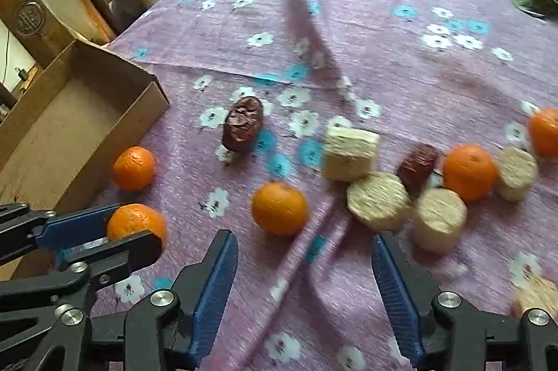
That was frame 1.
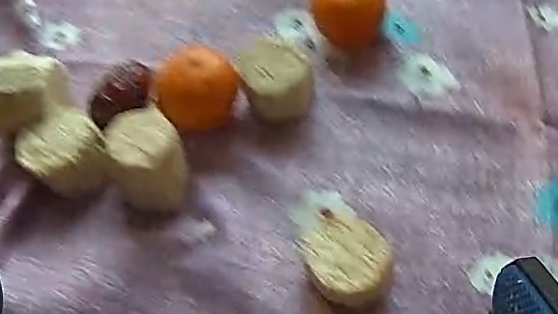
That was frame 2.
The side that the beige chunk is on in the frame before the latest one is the right.
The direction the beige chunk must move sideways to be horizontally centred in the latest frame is right.
